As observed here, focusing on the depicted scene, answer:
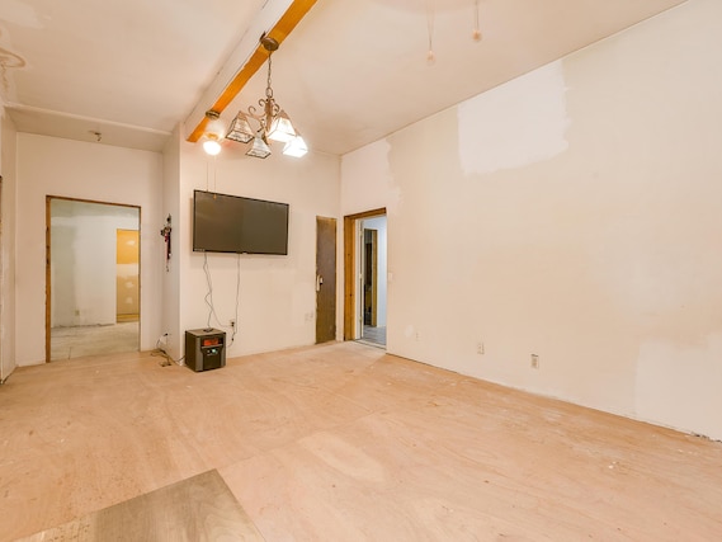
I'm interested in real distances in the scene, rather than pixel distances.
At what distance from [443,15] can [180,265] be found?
3.60 m

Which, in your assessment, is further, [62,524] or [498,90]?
[498,90]

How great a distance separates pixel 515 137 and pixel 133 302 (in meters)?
7.84

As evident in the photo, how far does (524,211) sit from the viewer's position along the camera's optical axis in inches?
128

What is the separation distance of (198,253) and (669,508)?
4.49m

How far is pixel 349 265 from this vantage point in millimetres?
5478

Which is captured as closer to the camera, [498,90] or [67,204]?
[498,90]

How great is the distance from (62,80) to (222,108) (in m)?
1.45

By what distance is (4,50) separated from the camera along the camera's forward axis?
2652mm

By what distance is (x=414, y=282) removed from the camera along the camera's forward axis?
427 centimetres

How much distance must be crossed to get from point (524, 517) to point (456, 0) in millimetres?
3048

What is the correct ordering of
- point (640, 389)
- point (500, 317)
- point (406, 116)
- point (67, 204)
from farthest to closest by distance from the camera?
point (67, 204) → point (406, 116) → point (500, 317) → point (640, 389)

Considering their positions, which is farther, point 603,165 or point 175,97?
point 175,97

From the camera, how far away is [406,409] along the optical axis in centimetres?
280

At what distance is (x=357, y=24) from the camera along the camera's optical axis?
2.51 m

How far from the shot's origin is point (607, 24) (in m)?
2.60

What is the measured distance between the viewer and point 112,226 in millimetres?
7047

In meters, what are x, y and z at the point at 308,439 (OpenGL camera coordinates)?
(-0.35, -1.13, -2.28)

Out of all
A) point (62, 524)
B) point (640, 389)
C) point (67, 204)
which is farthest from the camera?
point (67, 204)

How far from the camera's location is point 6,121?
3.59 meters

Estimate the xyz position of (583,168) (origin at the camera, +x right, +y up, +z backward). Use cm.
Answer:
(186, 86, -290)

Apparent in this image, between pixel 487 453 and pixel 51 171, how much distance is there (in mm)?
5612

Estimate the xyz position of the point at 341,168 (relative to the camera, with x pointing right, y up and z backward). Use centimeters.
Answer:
(-31, 165, -546)
